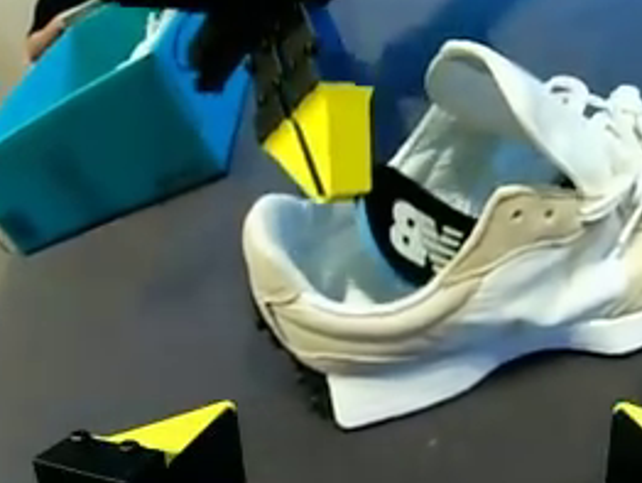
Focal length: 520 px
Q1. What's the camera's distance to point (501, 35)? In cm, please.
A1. about 47.6cm

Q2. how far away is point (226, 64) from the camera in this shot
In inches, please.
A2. about 9.5in

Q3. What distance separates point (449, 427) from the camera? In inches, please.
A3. about 9.7in

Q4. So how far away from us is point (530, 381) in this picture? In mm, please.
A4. about 244mm

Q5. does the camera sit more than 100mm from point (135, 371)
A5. yes

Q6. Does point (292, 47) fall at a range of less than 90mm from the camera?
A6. no

